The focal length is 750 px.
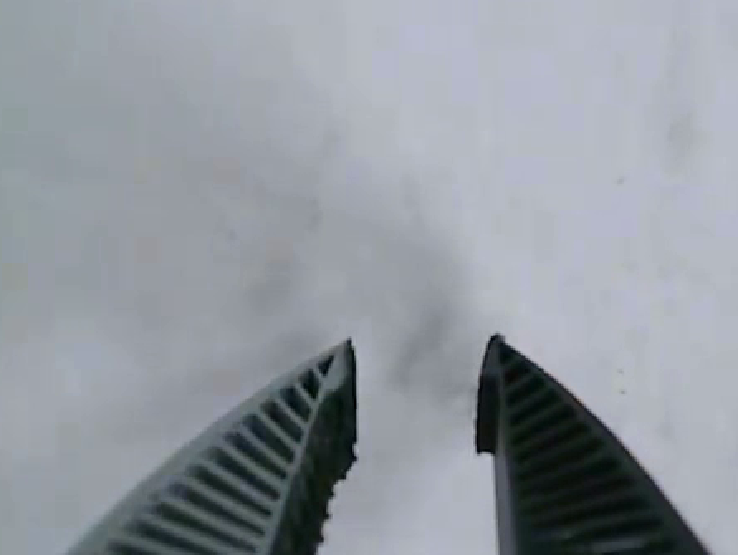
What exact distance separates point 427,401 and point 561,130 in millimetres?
52

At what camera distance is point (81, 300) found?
131 millimetres

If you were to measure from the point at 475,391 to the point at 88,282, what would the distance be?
0.227 feet

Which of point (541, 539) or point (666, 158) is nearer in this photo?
point (541, 539)

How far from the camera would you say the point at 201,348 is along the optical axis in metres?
0.132

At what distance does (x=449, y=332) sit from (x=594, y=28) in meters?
0.055

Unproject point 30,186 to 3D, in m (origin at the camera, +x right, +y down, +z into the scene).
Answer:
(-0.056, -0.015, 0.126)

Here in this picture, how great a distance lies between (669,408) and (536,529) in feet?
0.183

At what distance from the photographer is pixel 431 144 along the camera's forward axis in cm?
12.1

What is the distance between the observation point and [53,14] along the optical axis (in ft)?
0.388

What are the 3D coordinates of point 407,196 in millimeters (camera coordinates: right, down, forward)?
(6, -14, 124)

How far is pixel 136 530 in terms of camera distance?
0.087 m

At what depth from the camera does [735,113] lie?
11.8cm

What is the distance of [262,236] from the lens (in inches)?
4.99

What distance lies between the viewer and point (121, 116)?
0.122 metres

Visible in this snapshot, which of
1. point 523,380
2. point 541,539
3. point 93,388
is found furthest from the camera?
point 93,388

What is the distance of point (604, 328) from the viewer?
5.07 inches

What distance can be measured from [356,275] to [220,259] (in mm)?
23

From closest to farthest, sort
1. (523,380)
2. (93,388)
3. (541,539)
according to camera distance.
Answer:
(541,539), (523,380), (93,388)

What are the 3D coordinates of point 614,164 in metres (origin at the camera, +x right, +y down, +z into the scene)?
(0.041, -0.019, 0.121)

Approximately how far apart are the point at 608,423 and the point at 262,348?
0.206ft

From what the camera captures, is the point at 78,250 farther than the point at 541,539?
Yes

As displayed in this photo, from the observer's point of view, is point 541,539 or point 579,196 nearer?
point 541,539
